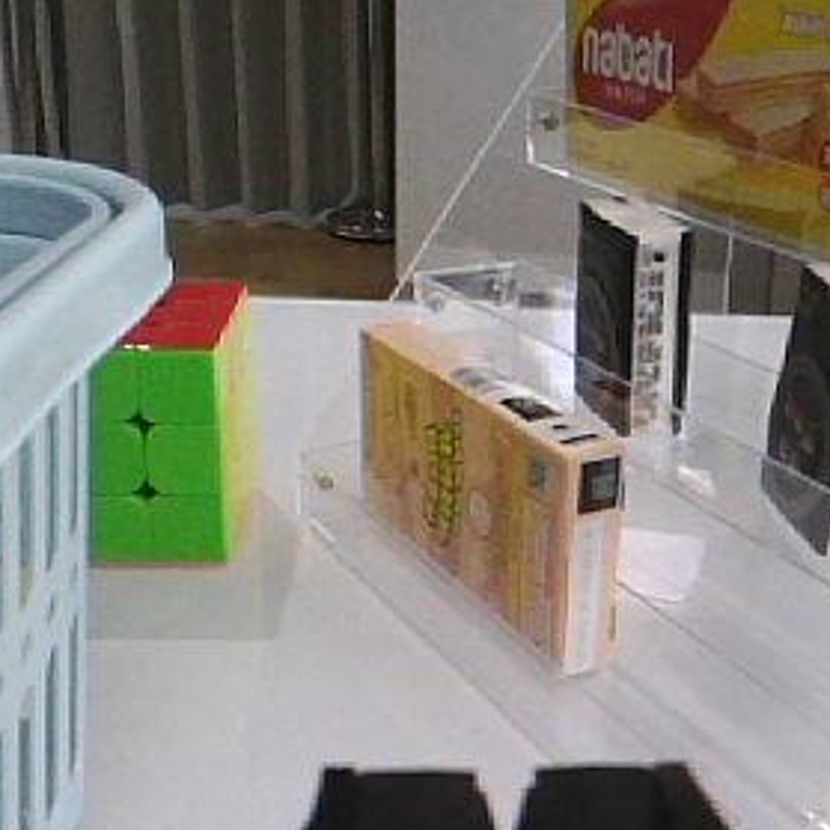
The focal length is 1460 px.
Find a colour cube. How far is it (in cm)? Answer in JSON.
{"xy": [168, 423], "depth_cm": 55.3}
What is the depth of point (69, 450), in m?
0.347
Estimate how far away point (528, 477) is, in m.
0.490
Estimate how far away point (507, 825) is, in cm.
43.3
